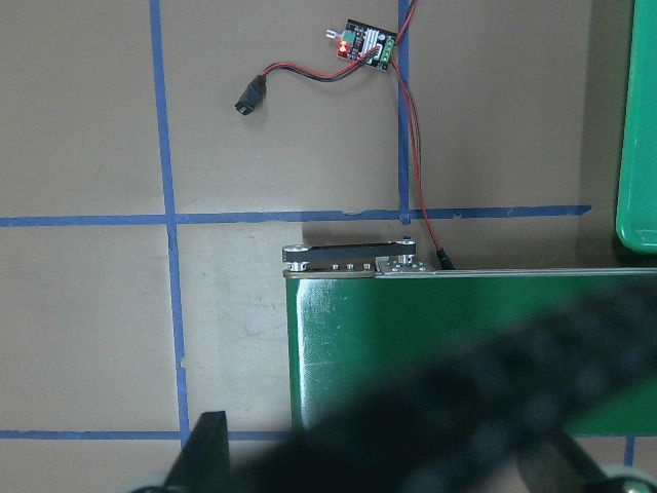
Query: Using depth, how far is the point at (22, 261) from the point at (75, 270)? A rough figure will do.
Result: 6 cm
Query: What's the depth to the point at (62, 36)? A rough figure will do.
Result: 47 cm
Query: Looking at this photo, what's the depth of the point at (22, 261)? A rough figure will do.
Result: 50 cm
